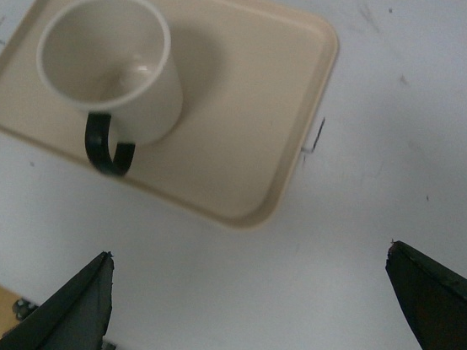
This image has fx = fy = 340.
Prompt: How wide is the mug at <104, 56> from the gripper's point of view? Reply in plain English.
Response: The real width of the mug at <104, 56> is roughly 8.0 centimetres.

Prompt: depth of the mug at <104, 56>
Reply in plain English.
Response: The camera is separated from the mug at <104, 56> by 30.1 centimetres.

